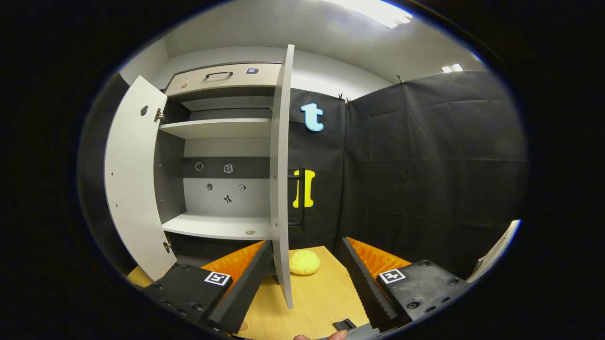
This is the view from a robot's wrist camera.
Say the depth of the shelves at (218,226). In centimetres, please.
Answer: 51.2
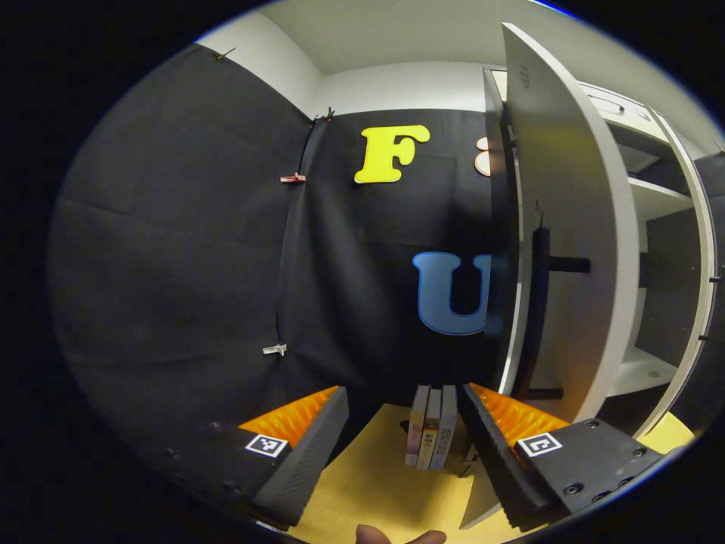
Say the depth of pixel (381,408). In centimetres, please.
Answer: 80.9
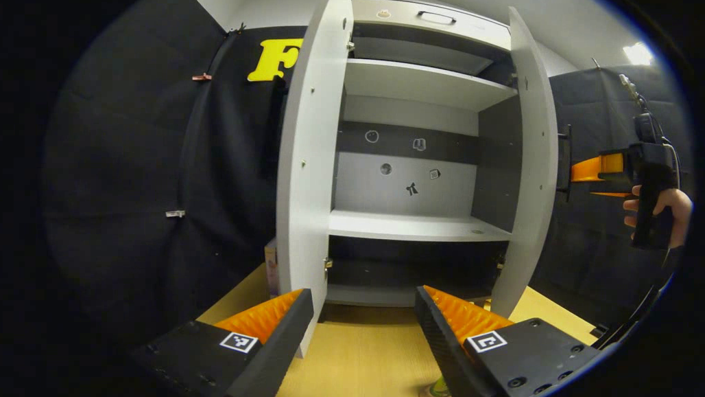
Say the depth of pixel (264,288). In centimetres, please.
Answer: 68.6
